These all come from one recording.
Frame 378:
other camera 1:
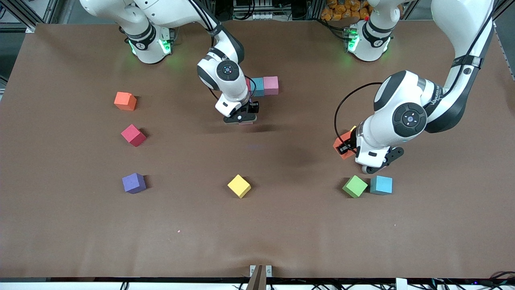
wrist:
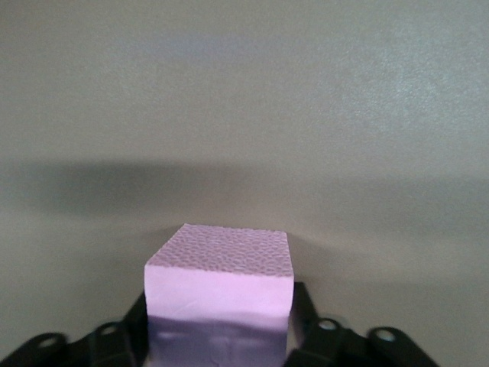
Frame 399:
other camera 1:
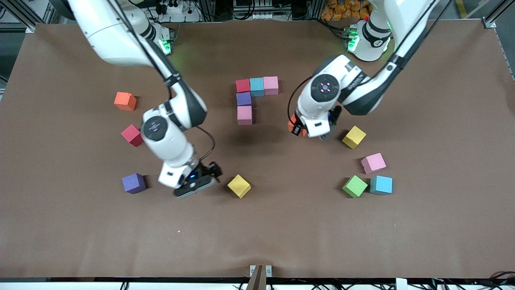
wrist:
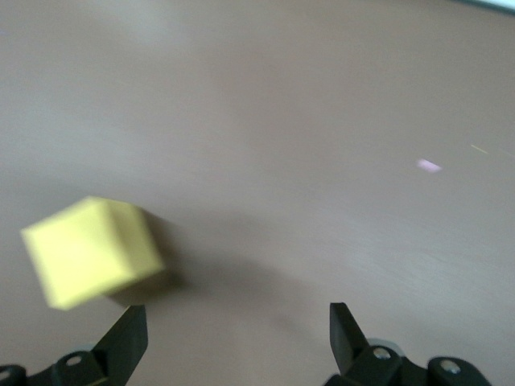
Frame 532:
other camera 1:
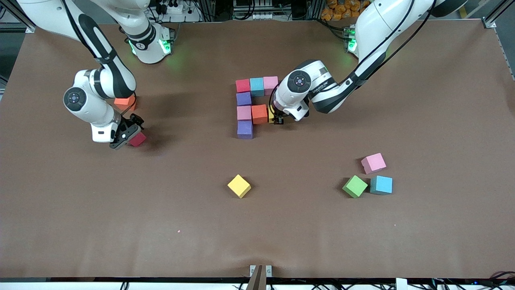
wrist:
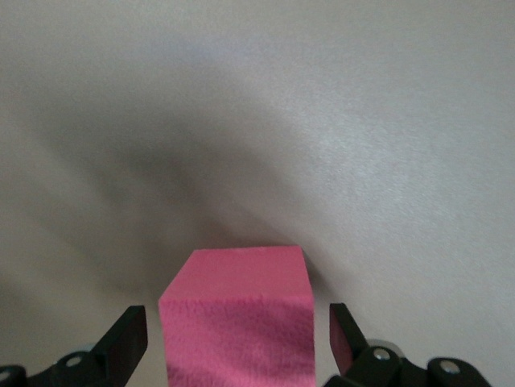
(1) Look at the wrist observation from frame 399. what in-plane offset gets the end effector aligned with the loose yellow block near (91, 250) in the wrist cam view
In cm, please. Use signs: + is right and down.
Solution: (-10.9, -1.3)
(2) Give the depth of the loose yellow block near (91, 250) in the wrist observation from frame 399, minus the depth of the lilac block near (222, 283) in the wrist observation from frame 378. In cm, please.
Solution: 10.9
